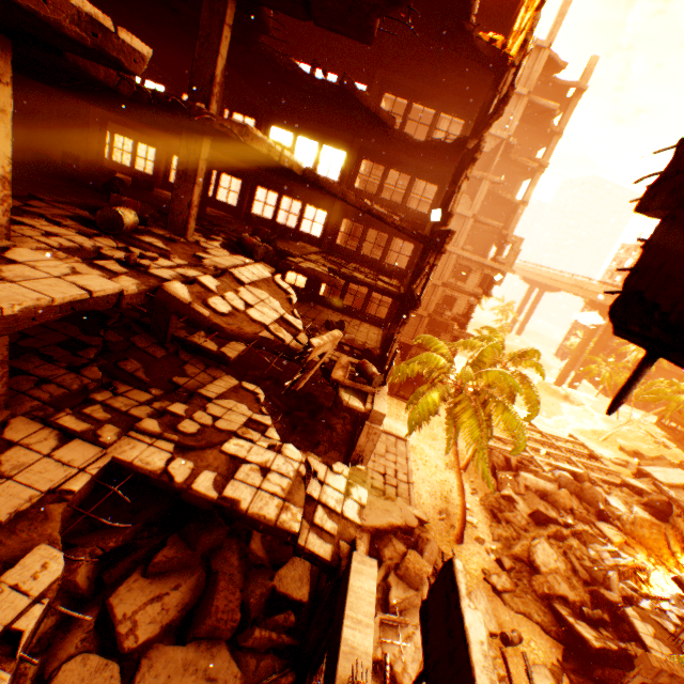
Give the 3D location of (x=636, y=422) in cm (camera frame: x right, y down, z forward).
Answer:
(4889, 1340, 5678)

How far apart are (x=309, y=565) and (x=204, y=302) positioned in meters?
6.52

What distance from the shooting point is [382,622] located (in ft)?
41.5

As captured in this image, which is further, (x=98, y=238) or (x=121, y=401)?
(x=121, y=401)

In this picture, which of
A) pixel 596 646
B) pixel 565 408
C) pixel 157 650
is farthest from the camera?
pixel 565 408

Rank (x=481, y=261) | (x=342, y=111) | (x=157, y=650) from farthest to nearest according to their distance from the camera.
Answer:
(x=481, y=261) > (x=342, y=111) > (x=157, y=650)

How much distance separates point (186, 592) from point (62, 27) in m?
8.08

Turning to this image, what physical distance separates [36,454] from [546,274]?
286 feet

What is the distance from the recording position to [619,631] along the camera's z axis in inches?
669

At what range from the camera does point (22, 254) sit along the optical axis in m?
4.89

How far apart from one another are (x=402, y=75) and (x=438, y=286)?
18351mm

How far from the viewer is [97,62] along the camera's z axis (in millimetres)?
4035

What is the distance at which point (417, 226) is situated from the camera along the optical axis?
1744cm

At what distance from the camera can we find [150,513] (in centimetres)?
739

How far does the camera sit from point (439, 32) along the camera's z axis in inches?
432

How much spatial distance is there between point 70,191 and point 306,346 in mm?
9592

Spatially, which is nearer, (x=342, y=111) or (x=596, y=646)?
(x=342, y=111)

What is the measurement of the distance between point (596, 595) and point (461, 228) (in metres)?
26.3

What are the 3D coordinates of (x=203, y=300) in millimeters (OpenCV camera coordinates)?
(-2580, -767, 6375)

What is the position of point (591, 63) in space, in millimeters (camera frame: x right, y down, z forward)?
(21150, -23595, 28984)

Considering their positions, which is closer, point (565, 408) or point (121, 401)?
point (121, 401)

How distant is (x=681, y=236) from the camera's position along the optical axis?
173cm

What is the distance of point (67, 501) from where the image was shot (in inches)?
204
